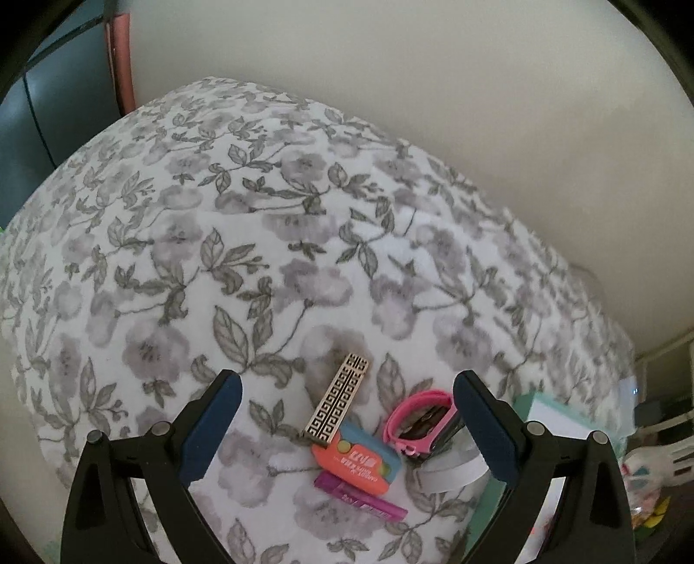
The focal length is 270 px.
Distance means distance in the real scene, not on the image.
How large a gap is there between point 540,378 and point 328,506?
0.880 feet

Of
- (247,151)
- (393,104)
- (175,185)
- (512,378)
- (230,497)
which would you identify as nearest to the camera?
(230,497)

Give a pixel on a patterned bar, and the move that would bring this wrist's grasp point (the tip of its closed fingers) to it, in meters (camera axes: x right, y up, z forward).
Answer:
[338, 399], offset (-0.005, -0.038, 0.052)

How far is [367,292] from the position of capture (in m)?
0.256

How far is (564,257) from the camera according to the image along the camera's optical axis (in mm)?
381

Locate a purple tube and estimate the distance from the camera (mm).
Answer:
(360, 499), 161 mm

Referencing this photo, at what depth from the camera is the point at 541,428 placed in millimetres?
60

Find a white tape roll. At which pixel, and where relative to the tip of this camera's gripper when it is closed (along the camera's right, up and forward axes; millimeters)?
(451,471), offset (79, -95, 27)

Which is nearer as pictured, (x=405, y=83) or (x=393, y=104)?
(x=405, y=83)

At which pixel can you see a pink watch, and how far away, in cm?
(419, 421), 20.6 cm

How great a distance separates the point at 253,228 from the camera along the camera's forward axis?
0.252 meters

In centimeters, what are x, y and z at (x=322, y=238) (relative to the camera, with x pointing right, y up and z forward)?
(-2.5, 6.1, 27.0)

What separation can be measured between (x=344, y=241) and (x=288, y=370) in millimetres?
143

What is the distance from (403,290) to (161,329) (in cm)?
23.7

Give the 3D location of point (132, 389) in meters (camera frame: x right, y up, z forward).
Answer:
(-0.189, -0.081, 0.169)

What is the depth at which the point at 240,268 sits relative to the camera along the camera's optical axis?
0.240 m

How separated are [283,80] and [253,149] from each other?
0.902 feet

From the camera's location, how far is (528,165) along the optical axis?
1.060ft

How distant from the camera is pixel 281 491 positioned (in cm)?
16.5

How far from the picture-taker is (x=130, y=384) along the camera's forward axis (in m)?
0.171

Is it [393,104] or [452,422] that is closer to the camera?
[452,422]
